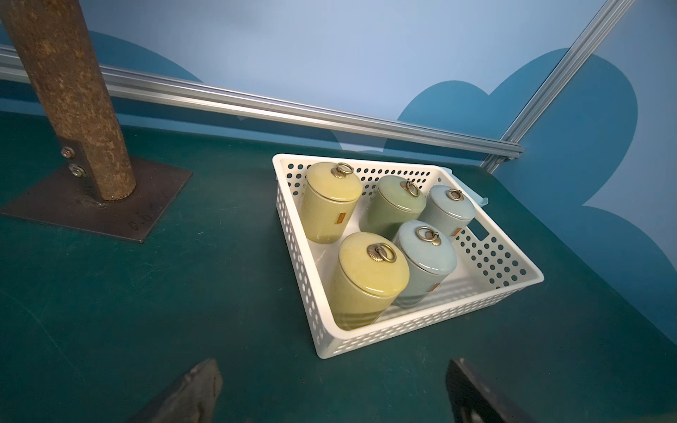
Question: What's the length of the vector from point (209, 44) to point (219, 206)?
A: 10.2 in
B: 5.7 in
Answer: A

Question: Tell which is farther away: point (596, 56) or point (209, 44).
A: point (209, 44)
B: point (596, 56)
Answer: B

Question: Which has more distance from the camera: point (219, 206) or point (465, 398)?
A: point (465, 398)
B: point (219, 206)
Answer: B

